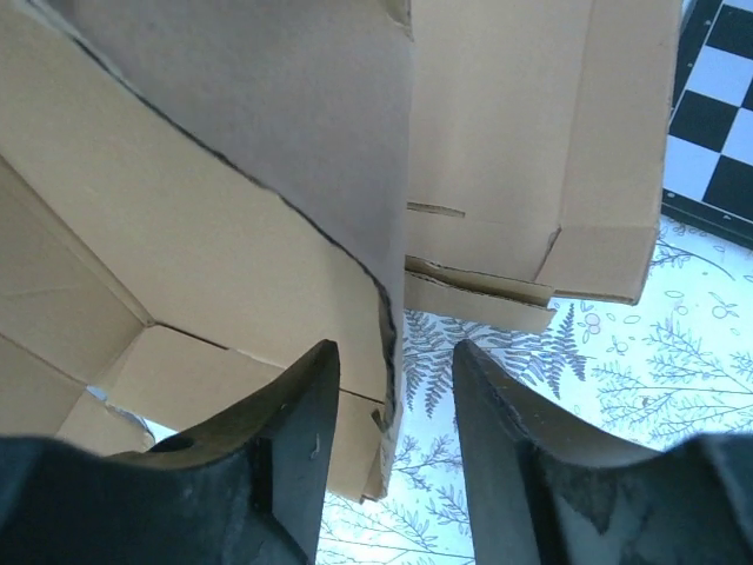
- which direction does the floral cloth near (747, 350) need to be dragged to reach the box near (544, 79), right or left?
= left
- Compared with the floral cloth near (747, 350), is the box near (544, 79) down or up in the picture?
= up
